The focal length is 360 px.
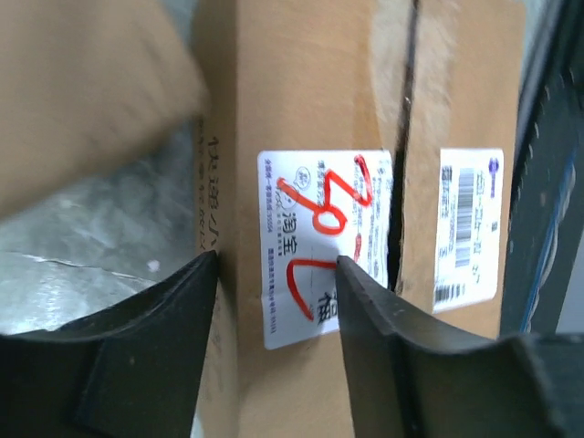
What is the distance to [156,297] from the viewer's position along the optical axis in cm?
9.6

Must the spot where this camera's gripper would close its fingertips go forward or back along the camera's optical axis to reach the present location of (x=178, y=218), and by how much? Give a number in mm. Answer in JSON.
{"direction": "forward", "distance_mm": 58}

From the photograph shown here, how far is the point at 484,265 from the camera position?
0.180m

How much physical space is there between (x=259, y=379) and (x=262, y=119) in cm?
9.6

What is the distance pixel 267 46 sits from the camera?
122mm

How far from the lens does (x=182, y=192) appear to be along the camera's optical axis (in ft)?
0.677

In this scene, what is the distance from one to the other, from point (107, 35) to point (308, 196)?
0.080 m

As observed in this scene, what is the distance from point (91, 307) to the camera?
19.3 cm

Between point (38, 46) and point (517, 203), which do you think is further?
point (517, 203)

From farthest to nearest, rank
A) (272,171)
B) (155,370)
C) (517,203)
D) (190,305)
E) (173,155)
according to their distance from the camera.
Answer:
(517,203), (173,155), (272,171), (190,305), (155,370)

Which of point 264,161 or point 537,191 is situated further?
point 537,191

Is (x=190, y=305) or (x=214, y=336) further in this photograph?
(x=214, y=336)

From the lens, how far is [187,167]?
0.675ft

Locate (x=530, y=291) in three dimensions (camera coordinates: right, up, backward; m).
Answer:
(0.241, -0.071, -0.355)

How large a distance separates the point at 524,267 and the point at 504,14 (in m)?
0.263

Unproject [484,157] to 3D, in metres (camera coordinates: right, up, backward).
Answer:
(0.094, 0.031, -0.172)

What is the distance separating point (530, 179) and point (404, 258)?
25.8cm

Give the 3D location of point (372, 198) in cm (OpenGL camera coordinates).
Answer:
(3.4, 0.9, -14.7)

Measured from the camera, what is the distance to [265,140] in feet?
0.409

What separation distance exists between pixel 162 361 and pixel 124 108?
6.7cm

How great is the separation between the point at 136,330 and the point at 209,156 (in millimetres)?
92

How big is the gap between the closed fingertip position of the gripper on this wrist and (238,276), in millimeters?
26

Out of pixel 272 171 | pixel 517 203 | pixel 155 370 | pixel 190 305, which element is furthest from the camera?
pixel 517 203

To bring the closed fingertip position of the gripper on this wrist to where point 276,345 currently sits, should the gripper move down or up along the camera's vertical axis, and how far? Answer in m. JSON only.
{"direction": "down", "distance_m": 0.030}

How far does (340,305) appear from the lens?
0.421 feet

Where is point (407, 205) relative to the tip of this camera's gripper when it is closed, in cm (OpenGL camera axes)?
(5.6, 2.4, -0.6)

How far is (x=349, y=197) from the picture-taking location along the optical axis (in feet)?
0.466
